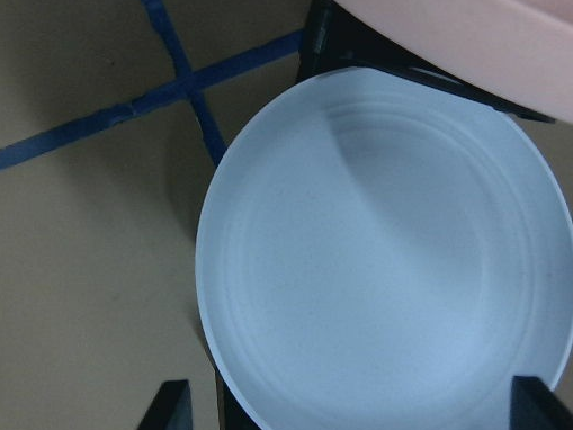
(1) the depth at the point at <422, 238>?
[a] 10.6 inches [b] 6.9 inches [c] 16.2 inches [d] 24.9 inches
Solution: a
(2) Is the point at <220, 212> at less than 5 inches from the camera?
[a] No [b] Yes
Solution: a
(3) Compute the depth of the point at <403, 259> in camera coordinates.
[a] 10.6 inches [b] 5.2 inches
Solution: a
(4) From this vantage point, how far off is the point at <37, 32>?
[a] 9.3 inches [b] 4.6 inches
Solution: a
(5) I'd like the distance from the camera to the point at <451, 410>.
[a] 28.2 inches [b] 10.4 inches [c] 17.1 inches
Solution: b
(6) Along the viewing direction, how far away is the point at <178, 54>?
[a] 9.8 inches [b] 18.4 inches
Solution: a
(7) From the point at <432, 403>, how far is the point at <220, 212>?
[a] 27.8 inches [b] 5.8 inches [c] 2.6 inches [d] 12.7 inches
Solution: b
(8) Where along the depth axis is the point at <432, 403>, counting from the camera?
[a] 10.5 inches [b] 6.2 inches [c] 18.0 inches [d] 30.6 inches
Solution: a
